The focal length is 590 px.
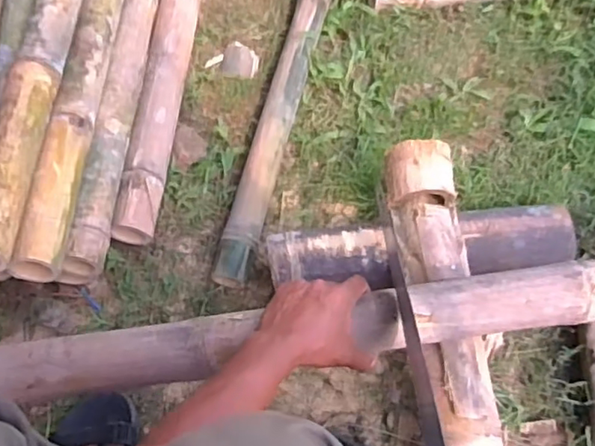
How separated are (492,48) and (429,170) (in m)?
0.465

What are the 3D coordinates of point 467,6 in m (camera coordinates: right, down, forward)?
(0.322, -0.399, 1.161)

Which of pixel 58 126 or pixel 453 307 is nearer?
pixel 453 307

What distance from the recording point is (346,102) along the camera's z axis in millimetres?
1059

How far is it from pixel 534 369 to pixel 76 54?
81.8 cm

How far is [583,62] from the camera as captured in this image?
1.073m

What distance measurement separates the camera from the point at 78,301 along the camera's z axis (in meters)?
0.911

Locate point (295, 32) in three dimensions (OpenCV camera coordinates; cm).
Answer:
(-0.2, -33.2, 110.8)

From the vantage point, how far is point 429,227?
2.454 feet

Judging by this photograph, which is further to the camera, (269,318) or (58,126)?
(58,126)

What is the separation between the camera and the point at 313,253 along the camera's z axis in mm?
819

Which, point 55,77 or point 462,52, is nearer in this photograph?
point 55,77

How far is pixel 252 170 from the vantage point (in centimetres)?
95.9

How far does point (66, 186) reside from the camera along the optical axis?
2.642 feet

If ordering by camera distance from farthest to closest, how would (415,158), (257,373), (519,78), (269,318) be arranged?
(519,78)
(415,158)
(269,318)
(257,373)

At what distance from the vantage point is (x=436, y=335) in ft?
2.130

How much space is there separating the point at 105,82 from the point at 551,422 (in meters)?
0.833

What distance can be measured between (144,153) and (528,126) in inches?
25.32

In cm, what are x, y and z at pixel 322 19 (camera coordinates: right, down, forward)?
(4.9, -36.5, 113.8)

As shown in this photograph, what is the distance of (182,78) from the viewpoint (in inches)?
41.33

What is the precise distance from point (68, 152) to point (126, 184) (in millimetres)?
110

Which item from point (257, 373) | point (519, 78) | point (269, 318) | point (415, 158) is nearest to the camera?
point (257, 373)

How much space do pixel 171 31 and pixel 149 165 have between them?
273 mm
